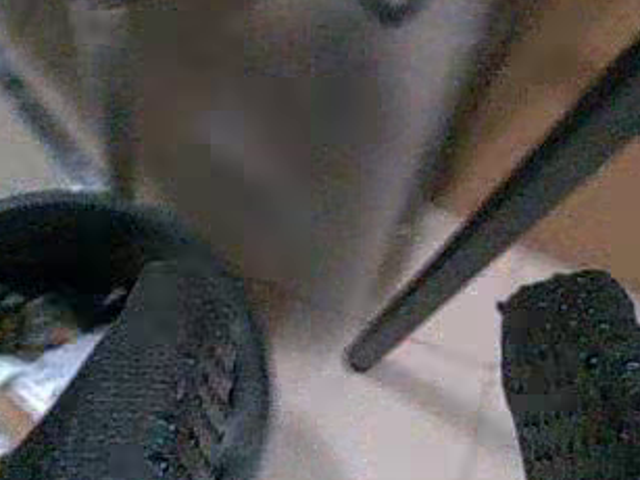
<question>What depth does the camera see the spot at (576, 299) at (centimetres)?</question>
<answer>Its depth is about 9.0 centimetres.</answer>
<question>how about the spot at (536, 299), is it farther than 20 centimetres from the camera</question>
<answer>No.</answer>
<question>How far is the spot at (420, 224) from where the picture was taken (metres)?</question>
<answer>About 0.795 metres.</answer>
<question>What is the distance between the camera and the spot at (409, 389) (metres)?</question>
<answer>Depth: 0.738 metres.</answer>
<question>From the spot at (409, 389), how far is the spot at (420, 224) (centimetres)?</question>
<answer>Close to 15.5 centimetres.</answer>
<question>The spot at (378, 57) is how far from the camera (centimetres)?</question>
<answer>It's 84.3 centimetres away.</answer>
